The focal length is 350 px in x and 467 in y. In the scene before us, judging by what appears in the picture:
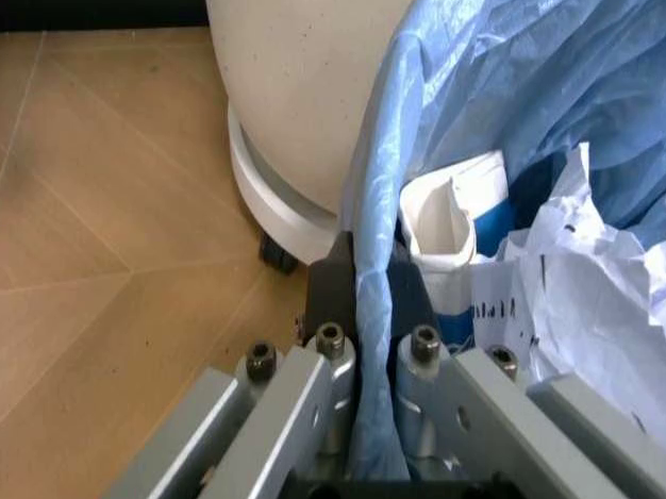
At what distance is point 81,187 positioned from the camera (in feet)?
1.69

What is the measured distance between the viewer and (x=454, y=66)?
0.459 ft

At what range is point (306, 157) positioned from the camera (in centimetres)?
31.7

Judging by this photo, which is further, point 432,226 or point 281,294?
point 281,294

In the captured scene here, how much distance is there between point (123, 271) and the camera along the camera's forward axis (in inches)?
18.26

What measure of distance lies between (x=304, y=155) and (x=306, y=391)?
258 mm

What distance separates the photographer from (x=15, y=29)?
0.64 m

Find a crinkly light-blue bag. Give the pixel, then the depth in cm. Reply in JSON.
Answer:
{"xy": [492, 100], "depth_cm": 17.2}

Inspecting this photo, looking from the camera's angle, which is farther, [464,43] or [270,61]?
[270,61]

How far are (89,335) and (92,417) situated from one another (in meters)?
0.08

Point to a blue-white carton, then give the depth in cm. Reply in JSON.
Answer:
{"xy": [451, 246], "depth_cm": 16.3}

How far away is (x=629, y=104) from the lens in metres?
0.17

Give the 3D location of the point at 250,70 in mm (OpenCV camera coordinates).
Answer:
(-70, -114, 292)

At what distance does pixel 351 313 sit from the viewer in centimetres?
10.2

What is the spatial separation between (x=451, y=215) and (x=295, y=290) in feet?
1.09

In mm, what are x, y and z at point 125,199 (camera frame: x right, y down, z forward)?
(-313, -56, 513)

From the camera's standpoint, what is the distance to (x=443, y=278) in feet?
0.50

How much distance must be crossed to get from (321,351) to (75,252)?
51.9 cm

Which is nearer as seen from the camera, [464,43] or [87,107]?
[464,43]
